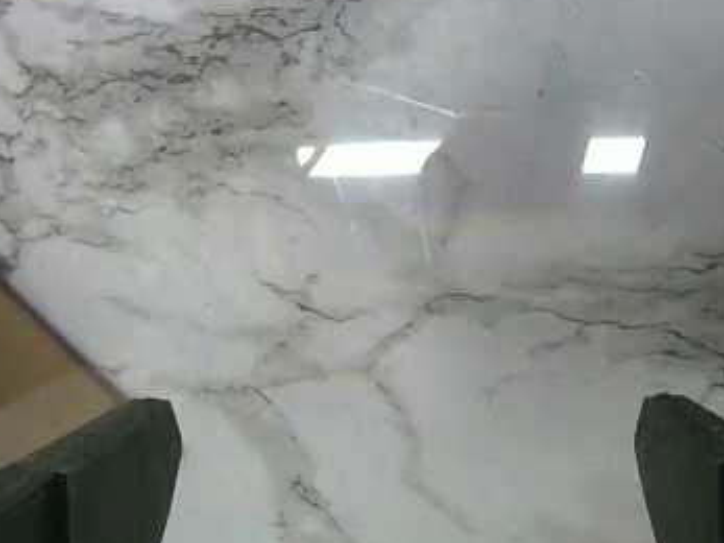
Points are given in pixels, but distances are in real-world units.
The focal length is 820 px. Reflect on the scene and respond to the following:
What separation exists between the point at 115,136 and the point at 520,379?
0.122 m

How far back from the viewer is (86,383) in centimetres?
27.9

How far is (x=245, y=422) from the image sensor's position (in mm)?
251

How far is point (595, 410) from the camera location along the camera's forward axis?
187 mm

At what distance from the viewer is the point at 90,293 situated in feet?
0.846

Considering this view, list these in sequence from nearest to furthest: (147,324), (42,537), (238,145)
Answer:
(42,537) → (238,145) → (147,324)

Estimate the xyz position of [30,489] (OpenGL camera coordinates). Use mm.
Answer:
(-40, -26, -101)

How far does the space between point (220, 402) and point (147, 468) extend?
0.117 m

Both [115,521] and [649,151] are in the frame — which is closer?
[115,521]

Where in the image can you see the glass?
[455, 260]

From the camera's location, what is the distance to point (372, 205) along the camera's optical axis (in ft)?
0.631

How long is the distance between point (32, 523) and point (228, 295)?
132mm

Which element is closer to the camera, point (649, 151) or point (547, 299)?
point (649, 151)

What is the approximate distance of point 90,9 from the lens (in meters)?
0.207

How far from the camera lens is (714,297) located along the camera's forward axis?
16.0 cm

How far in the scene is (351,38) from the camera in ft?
0.577

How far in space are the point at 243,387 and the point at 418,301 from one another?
0.235 feet

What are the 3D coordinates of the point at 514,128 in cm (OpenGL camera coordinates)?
(3.1, 2.9, -16.6)
